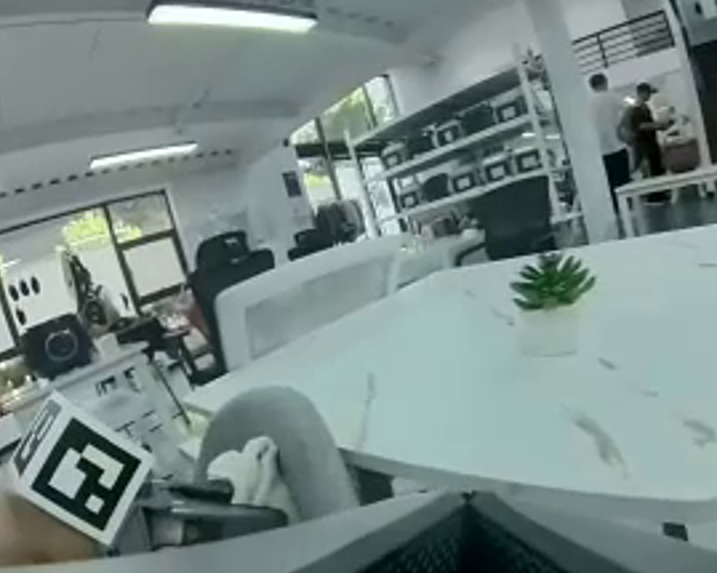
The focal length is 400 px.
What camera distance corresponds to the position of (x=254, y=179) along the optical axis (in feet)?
19.728

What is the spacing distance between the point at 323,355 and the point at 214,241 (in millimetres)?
1697

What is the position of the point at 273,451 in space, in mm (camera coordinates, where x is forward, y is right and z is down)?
(323, -73, 132)

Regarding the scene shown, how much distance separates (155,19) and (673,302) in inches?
113.42

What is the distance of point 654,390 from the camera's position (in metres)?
0.206

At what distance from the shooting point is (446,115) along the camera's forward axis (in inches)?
139.05

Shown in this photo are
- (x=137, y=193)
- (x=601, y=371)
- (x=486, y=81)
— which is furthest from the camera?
(x=137, y=193)

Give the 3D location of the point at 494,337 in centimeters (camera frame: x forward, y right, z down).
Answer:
(42.8, 14.9, 5.7)

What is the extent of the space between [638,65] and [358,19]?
6.025 metres

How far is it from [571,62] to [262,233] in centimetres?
464.0

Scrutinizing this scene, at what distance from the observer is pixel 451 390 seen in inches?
13.09

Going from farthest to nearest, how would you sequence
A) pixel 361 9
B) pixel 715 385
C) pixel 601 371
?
pixel 361 9, pixel 601 371, pixel 715 385

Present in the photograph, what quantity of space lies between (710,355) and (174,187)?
6.273m

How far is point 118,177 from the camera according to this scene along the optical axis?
534.7cm

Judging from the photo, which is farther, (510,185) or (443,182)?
(443,182)

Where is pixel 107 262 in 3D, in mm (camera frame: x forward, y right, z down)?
(5288, -3353, -323)

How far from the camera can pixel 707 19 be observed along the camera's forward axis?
5.518m

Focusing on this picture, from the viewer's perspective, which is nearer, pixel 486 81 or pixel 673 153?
pixel 673 153

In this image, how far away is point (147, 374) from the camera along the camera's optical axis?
166.0 centimetres

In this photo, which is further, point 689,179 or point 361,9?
point 361,9

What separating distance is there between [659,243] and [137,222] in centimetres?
616.0

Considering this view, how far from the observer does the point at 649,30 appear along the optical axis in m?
5.753

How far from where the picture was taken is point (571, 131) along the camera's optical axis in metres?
2.856
